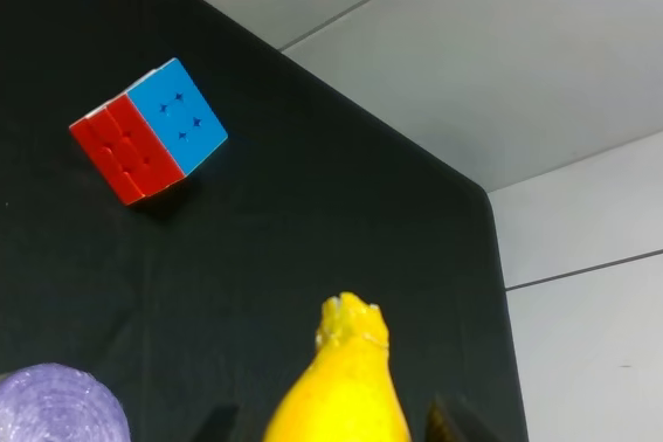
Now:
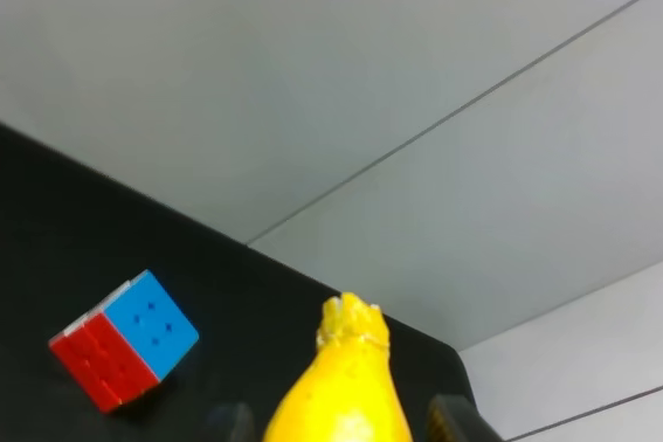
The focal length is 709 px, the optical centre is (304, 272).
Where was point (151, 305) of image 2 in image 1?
[178, 96]
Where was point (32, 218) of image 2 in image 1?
out of view
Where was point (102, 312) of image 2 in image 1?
[126, 96]
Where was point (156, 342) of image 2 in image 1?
[183, 135]
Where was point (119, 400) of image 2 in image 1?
[142, 193]
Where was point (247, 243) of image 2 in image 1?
[280, 49]
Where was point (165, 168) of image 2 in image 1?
out of view
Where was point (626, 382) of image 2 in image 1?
[659, 235]
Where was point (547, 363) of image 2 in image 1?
[579, 209]
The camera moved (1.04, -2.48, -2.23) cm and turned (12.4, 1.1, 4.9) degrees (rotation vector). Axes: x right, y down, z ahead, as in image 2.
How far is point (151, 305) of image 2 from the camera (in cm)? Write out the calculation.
Same point in image 1: (178, 96)
Lens distortion: small
Without the rotation = (178, 96) rotated by (-12.4, -1.1, -4.9) degrees = (160, 264)
Shift in y = 264 - 305 = -41 px
Pixels from centre = 264 - 272 = -8 px
Depth = (focal length * move down - pixels from centre * move ahead) / shift = (709 * (-2.48) - (-8) * (-2.23)) / (-41) = (-1758.32 - 17.84) / (-41) = -1776.16 / (-41) = 43.3 cm
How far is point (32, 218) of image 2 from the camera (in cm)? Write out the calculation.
Same point in image 1: out of view, so can't triangulate
Depth by eye: about 48.1 cm
